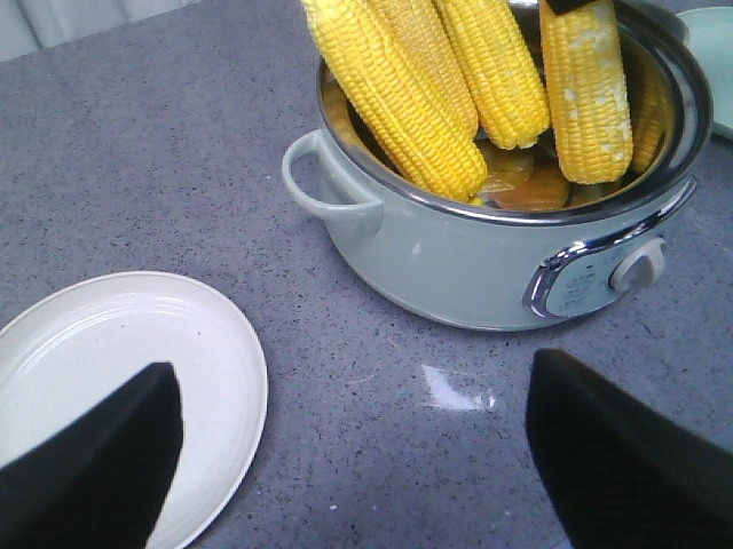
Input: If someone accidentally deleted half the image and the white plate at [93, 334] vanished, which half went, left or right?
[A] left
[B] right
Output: [A]
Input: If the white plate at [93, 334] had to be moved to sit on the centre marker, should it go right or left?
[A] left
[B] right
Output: [B]
